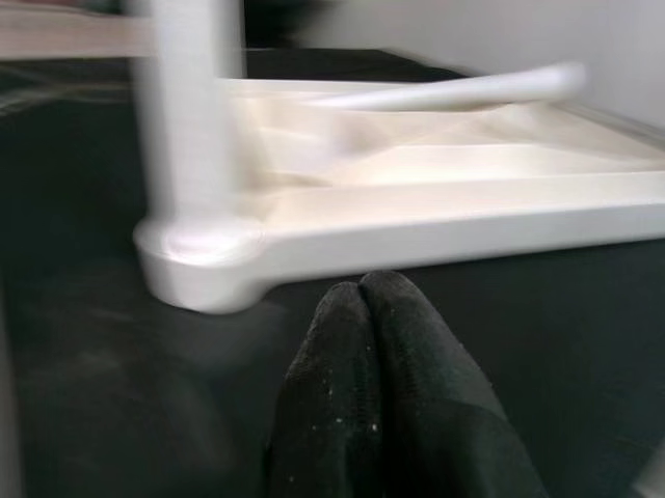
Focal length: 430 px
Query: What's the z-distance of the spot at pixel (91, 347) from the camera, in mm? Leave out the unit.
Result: 222
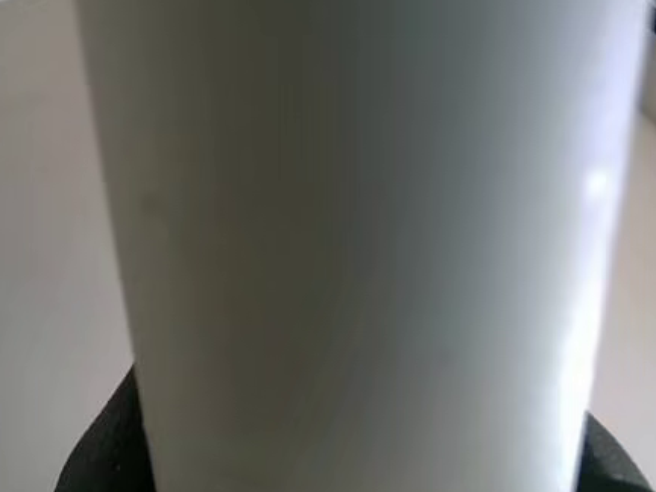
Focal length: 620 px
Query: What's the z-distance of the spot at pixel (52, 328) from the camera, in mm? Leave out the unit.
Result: 740
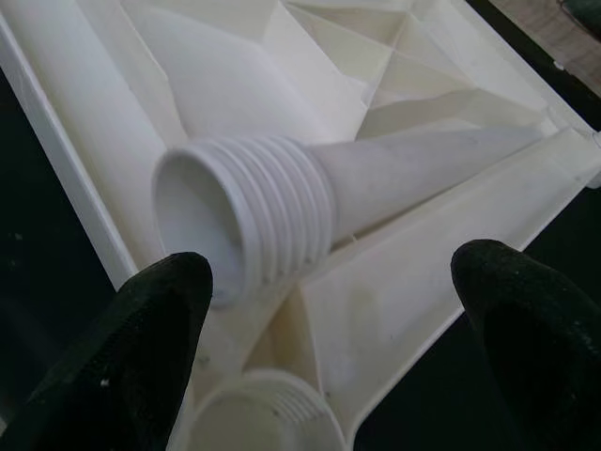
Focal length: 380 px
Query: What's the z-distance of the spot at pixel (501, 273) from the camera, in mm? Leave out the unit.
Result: 78
